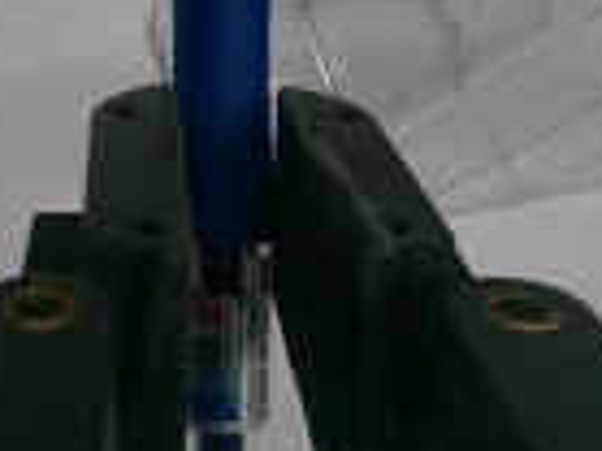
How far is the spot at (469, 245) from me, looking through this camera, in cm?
From the viewpoint of this photo, the spot at (469, 245) is 22.2 cm away.
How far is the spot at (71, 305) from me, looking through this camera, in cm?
From the viewpoint of this photo, the spot at (71, 305) is 7.3 cm away.
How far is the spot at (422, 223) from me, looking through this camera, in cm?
From the viewpoint of this photo, the spot at (422, 223) is 8.6 cm away.
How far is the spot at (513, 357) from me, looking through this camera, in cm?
From the viewpoint of this photo, the spot at (513, 357) is 7.2 cm away.
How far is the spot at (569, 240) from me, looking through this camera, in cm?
From the viewpoint of this photo, the spot at (569, 240) is 23.8 cm away.
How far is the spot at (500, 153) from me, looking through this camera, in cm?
From the viewpoint of this photo, the spot at (500, 153) is 17.6 cm away.
